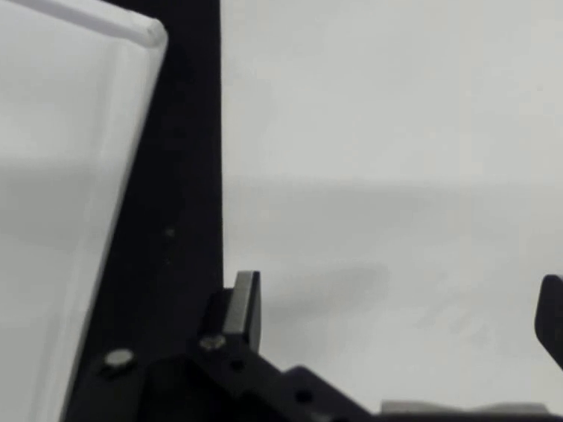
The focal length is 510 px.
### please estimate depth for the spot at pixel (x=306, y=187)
19.5 centimeters

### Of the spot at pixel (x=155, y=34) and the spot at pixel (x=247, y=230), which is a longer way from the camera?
the spot at pixel (x=247, y=230)

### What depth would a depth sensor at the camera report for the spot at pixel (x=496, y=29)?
17.4 centimeters

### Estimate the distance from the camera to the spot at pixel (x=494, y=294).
24.0 centimeters

